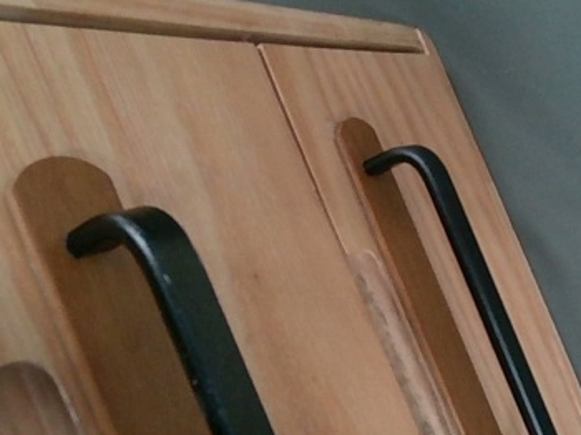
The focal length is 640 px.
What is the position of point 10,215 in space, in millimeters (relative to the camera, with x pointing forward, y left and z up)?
(156, 63, 0)

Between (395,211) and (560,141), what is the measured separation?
0.141 m

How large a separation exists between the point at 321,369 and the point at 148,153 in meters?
0.088

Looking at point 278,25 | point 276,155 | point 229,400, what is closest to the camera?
point 229,400

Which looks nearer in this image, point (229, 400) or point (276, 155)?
point (229, 400)

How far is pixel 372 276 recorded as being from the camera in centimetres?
24.7

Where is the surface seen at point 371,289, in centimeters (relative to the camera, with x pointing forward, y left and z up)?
(24.3, -3.1, -2.8)

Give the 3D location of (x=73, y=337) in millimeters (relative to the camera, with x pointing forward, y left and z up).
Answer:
(156, 50, -28)

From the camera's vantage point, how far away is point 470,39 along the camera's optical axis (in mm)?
373

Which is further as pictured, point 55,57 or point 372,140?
point 372,140

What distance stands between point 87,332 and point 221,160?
0.244ft

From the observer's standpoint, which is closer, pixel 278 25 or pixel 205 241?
pixel 205 241

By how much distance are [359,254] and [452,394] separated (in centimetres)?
7.2

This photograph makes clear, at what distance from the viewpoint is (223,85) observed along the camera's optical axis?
0.727 ft

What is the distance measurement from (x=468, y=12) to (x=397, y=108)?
4.16 inches

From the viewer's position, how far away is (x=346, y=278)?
0.235m

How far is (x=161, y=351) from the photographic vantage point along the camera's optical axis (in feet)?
0.523

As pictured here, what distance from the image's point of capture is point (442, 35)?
38.4cm

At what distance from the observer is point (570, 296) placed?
364 mm

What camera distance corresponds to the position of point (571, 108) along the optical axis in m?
0.343

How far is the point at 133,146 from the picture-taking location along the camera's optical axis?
18.7 cm

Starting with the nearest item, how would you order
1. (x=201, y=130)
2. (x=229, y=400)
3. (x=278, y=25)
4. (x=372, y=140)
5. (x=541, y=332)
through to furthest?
(x=229, y=400) → (x=201, y=130) → (x=278, y=25) → (x=372, y=140) → (x=541, y=332)

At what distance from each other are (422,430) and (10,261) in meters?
0.158
